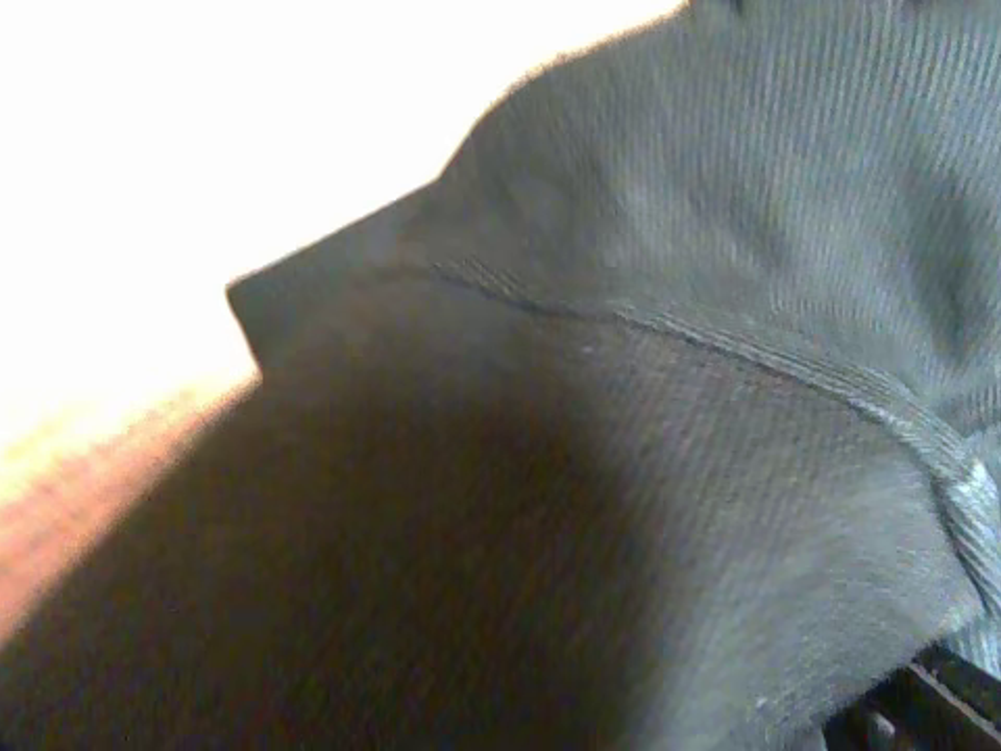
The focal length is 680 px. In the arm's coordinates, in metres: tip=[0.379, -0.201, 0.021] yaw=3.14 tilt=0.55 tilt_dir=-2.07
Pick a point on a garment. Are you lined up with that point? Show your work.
Garment: pixel (753, 215)
Spot straight below the gripper: (525, 616)
Gap right in the image ≈ 0.057 m
Gap up in the image ≈ 0.068 m
Image right, in the arm's axes = (cos(yaw), sin(yaw)) = (cos(3.14), sin(3.14)) = (-1.000, 0.002)
Image up, in the arm's axes = (-sin(yaw), cos(yaw)) = (-0.002, -1.000)
Move = gap right × image right + gap up × image up = 0.057 × (-1.000, 0.002) + 0.068 × (-0.002, -1.000) = (-0.057, -0.068) m
Target = tip + move = (0.379, -0.201) + (-0.057, -0.068) = (0.322, -0.269) m
Distance to move = √((-0.057)² + (-0.068)²) = 0.089 m
Lined up (within 0.02 m)? 0.089 ≥ 0.02, so no
